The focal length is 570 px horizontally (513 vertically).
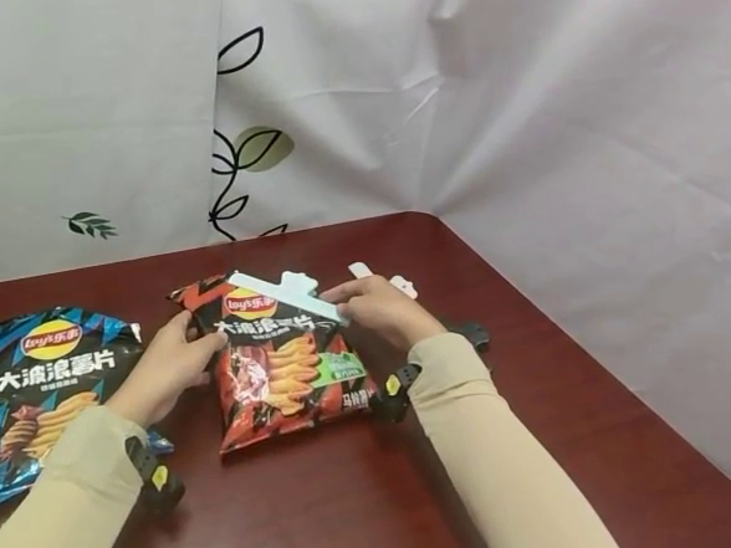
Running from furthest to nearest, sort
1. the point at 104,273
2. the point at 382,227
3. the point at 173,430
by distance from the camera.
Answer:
1. the point at 382,227
2. the point at 104,273
3. the point at 173,430

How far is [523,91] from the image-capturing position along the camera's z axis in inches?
26.04

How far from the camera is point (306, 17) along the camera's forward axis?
59.6cm

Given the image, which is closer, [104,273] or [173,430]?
[173,430]

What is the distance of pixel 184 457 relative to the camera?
1.731 ft

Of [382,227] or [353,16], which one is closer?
[353,16]

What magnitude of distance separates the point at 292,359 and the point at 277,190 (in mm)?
291

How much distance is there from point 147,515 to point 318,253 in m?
0.464

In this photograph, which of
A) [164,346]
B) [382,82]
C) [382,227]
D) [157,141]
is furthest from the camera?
[382,227]

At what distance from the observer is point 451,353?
1.607ft

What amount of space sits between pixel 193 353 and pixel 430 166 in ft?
1.616

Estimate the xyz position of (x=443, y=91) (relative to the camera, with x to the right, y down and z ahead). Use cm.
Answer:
(9.7, -25.4, 72.7)

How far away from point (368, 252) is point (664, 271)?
364mm

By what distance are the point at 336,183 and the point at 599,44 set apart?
0.358 m

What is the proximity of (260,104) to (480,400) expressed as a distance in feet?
1.414

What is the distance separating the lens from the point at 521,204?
737 millimetres

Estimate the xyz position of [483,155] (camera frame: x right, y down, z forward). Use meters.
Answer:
(0.148, -0.169, 0.757)

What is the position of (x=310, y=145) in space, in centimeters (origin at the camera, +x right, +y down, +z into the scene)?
(-7.0, -18.4, 72.9)

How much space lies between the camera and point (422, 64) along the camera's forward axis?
27.04 inches

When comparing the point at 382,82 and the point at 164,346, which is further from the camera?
the point at 382,82

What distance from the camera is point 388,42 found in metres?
0.647

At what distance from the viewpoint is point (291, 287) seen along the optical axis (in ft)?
2.135

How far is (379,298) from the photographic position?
55.4 centimetres
